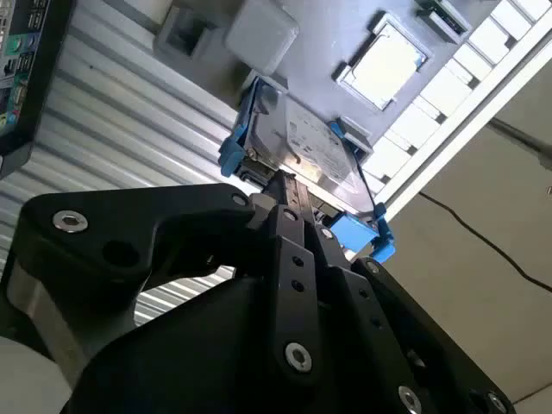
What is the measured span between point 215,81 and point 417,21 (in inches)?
6.95

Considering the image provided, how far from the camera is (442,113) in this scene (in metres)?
0.326

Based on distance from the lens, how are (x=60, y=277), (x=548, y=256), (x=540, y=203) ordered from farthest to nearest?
(x=548, y=256) → (x=540, y=203) → (x=60, y=277)

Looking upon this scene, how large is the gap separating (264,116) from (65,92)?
21.1 cm

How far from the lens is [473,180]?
1.297 metres

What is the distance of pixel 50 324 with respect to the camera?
2.68 inches

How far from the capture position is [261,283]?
3.63 inches

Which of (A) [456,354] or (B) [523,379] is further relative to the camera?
(B) [523,379]

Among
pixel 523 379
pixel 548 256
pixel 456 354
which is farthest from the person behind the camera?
pixel 523 379

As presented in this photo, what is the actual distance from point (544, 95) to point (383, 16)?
119.7cm

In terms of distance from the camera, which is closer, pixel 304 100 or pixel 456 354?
pixel 456 354

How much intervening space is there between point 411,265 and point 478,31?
1.376 metres

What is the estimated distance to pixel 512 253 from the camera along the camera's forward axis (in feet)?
4.879

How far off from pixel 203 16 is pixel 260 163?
173 millimetres

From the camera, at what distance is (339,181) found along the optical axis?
0.218m

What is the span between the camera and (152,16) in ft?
0.920

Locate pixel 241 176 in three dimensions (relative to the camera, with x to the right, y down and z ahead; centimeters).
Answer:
(-1.8, -1.6, 18.8)

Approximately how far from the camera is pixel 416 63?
0.286 metres

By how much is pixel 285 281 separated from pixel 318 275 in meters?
0.028

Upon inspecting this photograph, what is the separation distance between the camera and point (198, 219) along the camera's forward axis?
0.096 m

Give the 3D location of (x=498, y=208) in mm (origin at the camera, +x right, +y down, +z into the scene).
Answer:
(899, 13, 1362)

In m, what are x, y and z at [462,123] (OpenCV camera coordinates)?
(0.185, -0.080, 0.334)

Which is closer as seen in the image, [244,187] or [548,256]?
[244,187]
